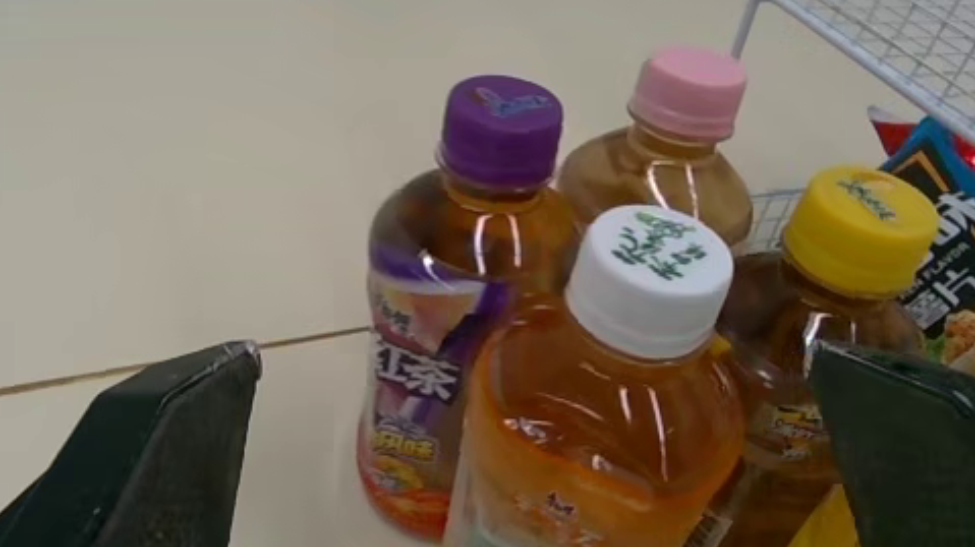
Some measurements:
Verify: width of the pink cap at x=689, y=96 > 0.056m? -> No.
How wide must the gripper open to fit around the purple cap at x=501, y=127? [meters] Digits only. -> 0.027
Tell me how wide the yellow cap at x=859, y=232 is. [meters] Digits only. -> 0.029
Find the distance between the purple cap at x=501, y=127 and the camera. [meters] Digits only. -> 0.186
